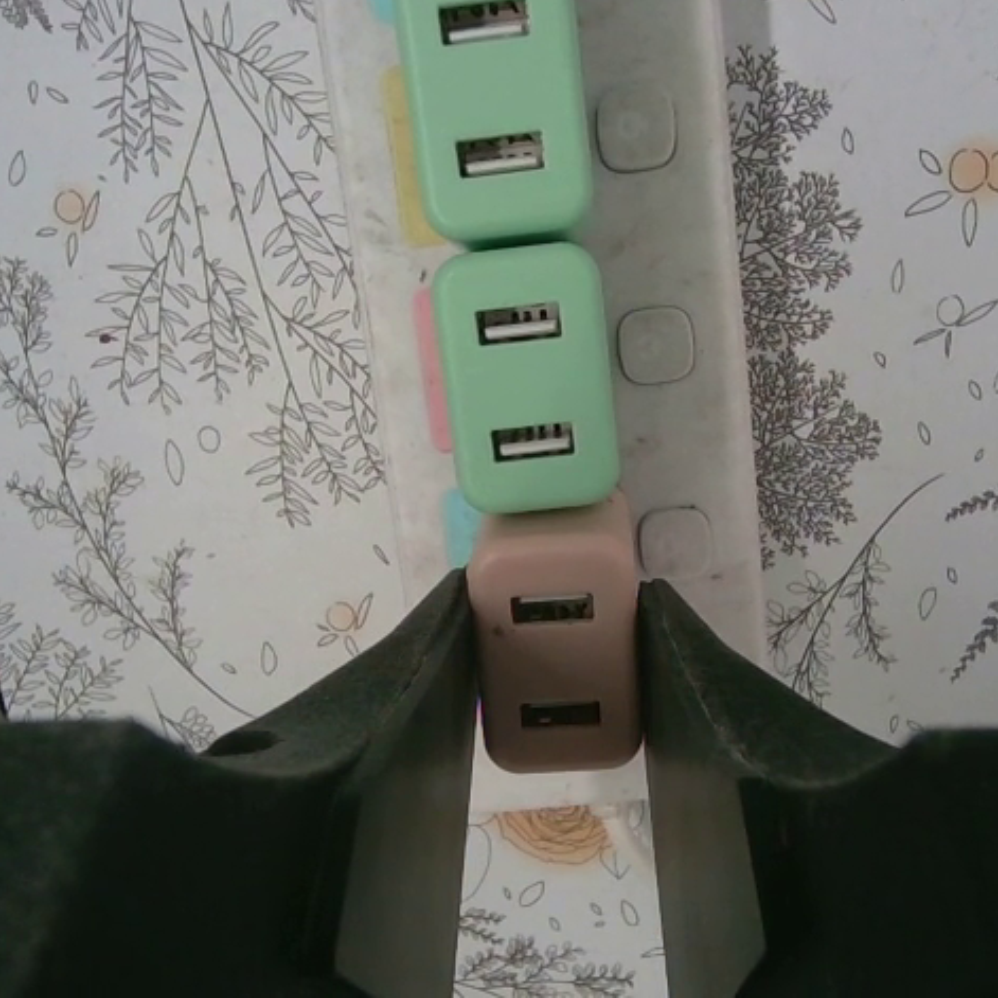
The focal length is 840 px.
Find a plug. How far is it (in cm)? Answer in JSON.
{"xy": [556, 668], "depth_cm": 12.6}
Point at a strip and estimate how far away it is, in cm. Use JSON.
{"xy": [704, 236], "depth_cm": 16.3}
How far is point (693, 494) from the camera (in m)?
0.172
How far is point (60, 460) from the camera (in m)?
0.209
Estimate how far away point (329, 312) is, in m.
0.200
